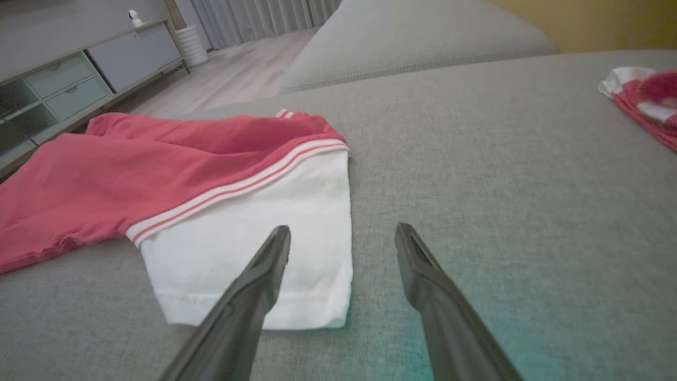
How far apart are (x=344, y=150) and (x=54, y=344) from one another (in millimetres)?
212

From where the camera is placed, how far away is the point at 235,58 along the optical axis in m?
2.639

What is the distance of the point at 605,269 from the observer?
109mm

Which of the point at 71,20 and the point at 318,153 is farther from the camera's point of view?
the point at 71,20

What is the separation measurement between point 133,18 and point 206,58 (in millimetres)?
765

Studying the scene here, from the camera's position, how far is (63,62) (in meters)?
1.541

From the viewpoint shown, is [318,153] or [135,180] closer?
[318,153]

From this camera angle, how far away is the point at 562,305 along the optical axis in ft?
0.339

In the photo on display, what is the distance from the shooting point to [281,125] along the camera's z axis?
0.199m

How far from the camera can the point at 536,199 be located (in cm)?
13.8

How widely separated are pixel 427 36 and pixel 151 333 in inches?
23.96

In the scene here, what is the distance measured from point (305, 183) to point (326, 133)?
0.051 meters

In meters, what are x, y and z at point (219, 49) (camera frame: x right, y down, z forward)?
(-1.543, -2.104, 3.326)

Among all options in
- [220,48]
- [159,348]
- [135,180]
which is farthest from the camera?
[220,48]

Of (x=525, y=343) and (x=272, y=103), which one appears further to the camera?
(x=272, y=103)

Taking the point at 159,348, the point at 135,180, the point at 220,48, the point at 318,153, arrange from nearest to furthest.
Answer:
1. the point at 159,348
2. the point at 318,153
3. the point at 135,180
4. the point at 220,48

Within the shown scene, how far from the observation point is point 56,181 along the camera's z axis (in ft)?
0.759

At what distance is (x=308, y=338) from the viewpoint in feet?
0.380

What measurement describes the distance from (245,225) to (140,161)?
0.122m

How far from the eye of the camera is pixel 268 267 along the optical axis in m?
0.084

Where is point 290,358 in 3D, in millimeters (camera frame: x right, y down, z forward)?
(-21, 64, 113)

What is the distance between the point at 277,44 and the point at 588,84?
3.137 meters

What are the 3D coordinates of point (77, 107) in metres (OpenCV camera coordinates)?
(-1.717, -0.688, 1.635)
